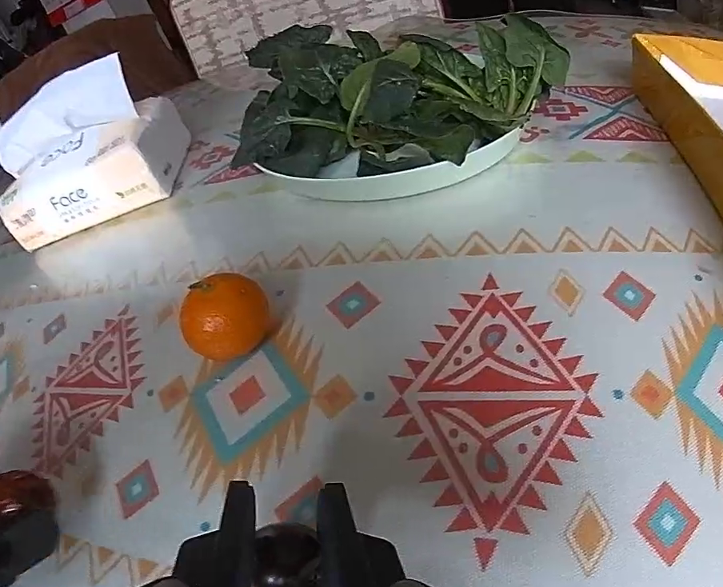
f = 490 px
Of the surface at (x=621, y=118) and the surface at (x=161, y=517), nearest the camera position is the surface at (x=161, y=517).
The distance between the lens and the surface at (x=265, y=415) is 174 mm.
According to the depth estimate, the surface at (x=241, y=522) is 92 mm from the camera.
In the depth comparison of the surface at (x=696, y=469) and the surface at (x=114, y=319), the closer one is the surface at (x=696, y=469).
